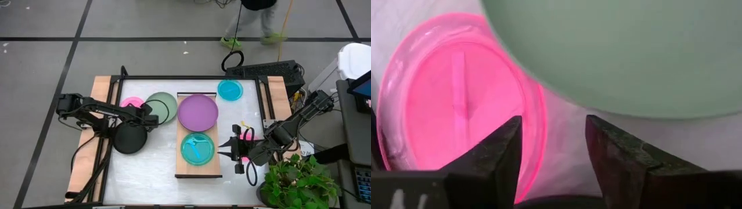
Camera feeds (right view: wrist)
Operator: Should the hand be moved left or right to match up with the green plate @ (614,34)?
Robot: right
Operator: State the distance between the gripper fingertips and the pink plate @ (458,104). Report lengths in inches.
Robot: 4
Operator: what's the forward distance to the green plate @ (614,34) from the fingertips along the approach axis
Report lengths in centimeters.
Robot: 4
